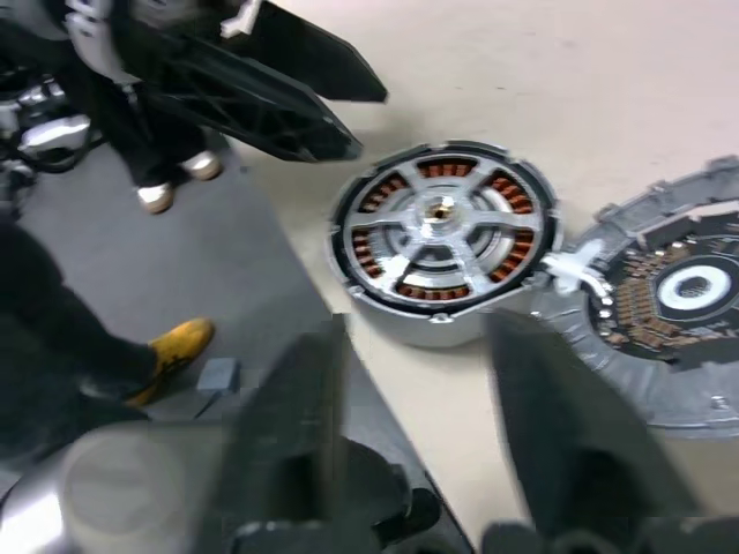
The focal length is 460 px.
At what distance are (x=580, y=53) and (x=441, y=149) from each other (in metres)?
0.12

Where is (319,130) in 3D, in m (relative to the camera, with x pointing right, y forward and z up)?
(-0.017, 0.168, 0.054)

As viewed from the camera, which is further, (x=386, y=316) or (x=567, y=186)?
(x=567, y=186)

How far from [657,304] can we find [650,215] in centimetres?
3.4

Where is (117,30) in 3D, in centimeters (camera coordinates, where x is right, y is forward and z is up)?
(-9.3, 16.7, 9.2)

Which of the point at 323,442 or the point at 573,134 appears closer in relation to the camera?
the point at 323,442

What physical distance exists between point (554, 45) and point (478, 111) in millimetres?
68

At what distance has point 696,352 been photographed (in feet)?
0.34

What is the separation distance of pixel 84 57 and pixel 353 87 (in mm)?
119

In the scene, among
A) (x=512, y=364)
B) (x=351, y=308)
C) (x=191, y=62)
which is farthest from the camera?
(x=351, y=308)

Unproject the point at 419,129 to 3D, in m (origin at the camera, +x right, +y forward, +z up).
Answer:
(0.030, 0.253, 0.082)

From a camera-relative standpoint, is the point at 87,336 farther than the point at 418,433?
Yes

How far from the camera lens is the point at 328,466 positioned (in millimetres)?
64

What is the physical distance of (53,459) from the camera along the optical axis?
25.2 centimetres

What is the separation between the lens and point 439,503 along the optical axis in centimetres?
15.5

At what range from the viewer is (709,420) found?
0.09 meters

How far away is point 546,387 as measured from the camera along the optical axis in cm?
7.3

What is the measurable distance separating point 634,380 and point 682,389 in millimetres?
11

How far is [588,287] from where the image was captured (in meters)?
0.14

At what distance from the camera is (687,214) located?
0.13 metres

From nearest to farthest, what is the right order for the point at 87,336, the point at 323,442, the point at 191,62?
1. the point at 323,442
2. the point at 191,62
3. the point at 87,336

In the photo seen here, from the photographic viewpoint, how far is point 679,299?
0.390ft

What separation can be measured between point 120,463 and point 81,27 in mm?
216
